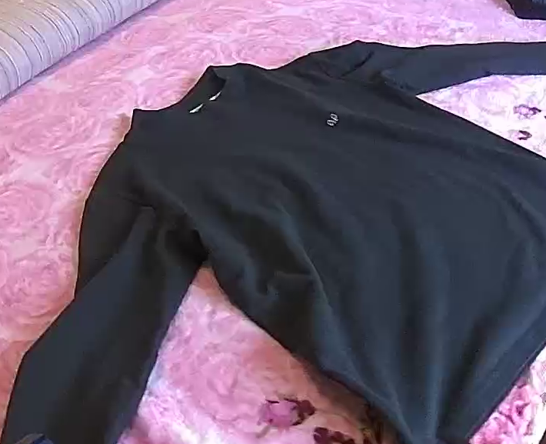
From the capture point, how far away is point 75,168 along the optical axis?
71.8 cm

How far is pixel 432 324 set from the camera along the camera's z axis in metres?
0.50

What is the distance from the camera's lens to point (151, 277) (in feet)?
1.86

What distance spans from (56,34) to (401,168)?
0.63m

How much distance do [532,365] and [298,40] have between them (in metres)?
0.64

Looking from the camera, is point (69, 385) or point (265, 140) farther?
point (265, 140)

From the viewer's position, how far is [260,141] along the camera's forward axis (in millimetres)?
719

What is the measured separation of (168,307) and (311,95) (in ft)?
1.26

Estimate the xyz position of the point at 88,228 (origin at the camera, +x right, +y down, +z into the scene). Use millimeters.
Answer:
(-209, 4, 627)

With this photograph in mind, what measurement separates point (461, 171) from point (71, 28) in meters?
0.69

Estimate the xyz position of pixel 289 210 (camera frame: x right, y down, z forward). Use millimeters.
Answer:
(18, -13, 620)

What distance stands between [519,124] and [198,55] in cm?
50.3

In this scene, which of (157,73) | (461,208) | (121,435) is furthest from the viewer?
(157,73)

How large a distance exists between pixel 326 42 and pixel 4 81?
53.0 cm

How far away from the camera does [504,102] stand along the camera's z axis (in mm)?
775

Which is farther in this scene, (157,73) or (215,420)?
(157,73)

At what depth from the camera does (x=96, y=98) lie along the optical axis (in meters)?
0.84

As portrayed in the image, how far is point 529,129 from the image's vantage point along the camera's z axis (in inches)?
28.71

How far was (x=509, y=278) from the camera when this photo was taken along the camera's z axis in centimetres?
54.1

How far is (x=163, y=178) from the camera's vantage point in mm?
666

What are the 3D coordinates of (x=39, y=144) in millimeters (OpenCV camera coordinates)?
(-331, -119, 766)

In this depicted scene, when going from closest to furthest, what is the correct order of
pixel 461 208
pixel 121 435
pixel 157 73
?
pixel 121 435 < pixel 461 208 < pixel 157 73

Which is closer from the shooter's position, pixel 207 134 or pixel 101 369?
pixel 101 369
